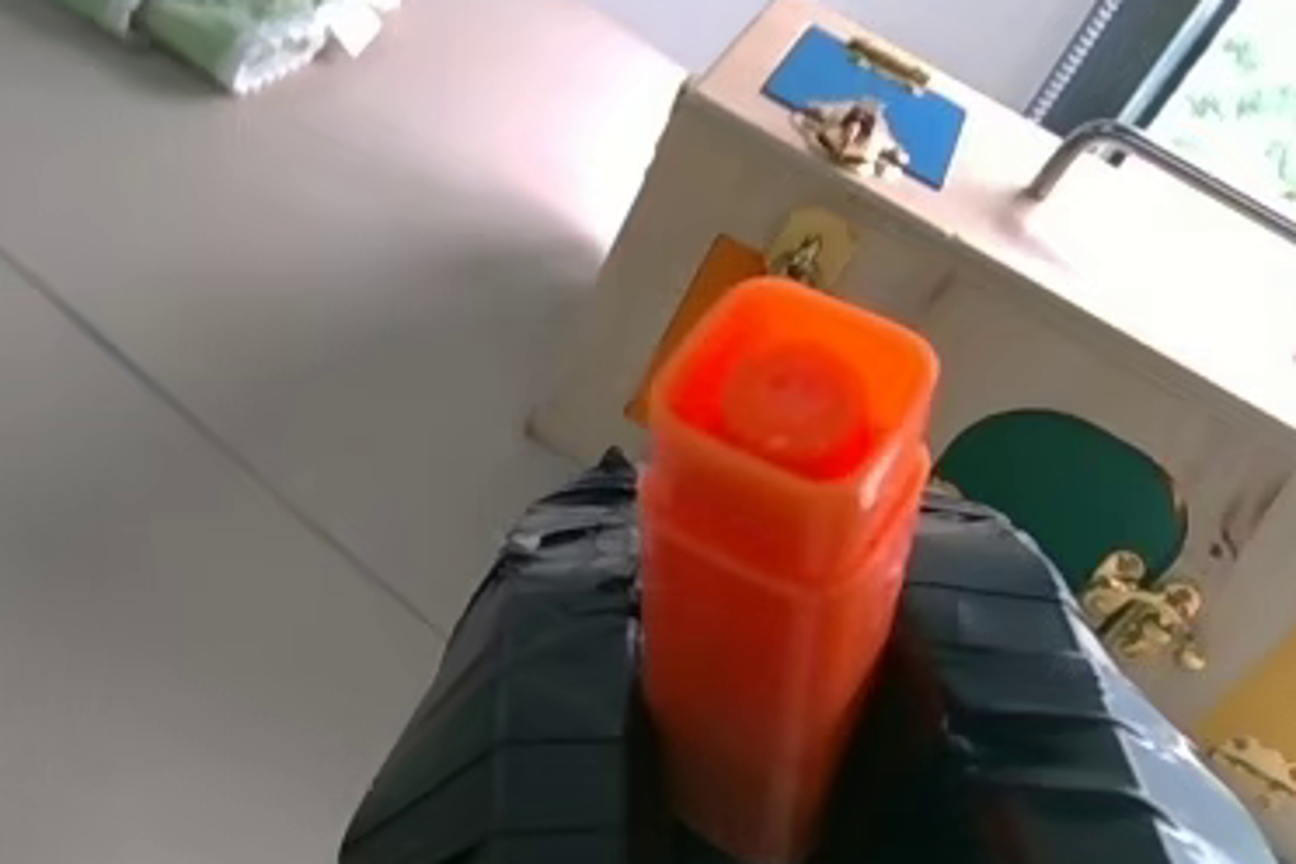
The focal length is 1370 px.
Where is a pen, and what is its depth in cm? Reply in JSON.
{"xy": [778, 510], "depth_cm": 6.1}
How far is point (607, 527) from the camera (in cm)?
8.1
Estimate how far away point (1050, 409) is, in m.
0.36
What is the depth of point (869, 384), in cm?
6.1
